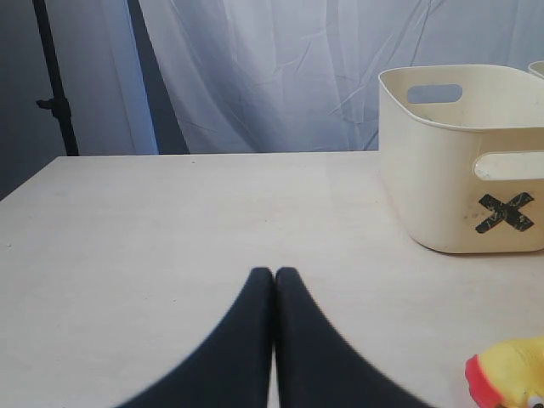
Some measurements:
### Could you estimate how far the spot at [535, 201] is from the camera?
39 centimetres

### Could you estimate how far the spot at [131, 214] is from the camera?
54 centimetres

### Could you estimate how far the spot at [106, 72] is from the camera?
106 centimetres

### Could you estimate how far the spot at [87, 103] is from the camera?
104 centimetres

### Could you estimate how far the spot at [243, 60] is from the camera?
82 centimetres

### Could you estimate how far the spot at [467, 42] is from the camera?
72 centimetres

